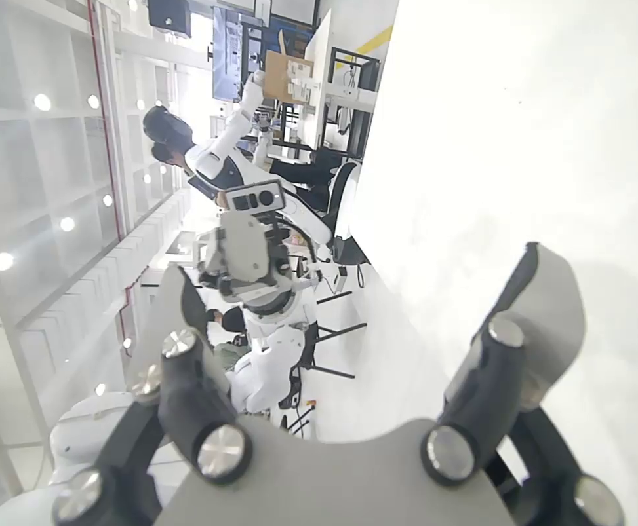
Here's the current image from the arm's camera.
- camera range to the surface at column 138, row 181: 5.0 m
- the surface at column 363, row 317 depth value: 2.4 m
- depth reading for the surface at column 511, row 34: 0.2 m
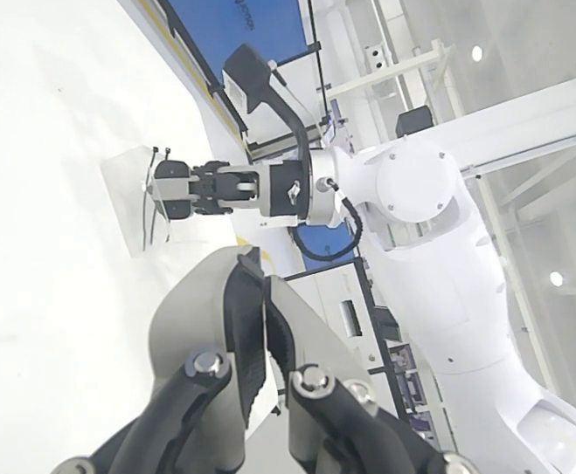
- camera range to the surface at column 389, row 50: 4.8 m
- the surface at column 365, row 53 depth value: 4.6 m
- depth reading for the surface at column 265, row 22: 2.2 m
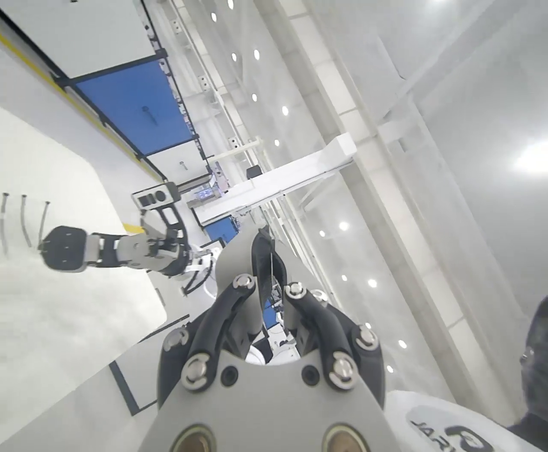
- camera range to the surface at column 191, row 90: 4.3 m
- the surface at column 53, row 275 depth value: 0.3 m
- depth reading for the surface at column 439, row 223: 2.9 m
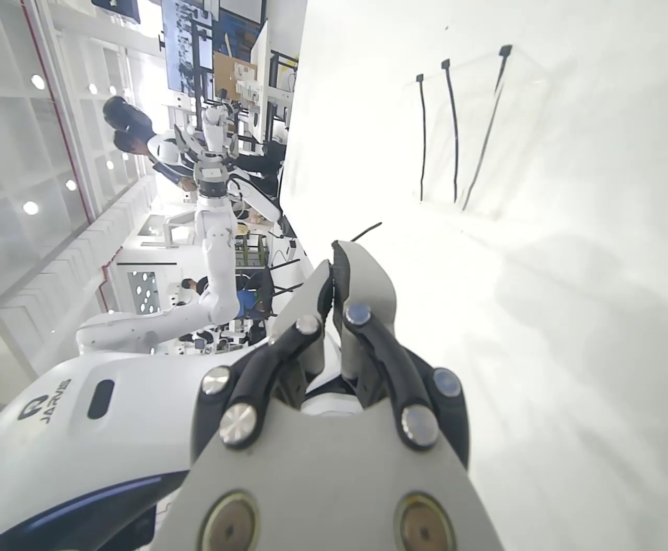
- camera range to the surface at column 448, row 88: 0.2 m
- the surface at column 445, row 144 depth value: 0.2 m
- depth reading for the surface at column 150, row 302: 4.3 m
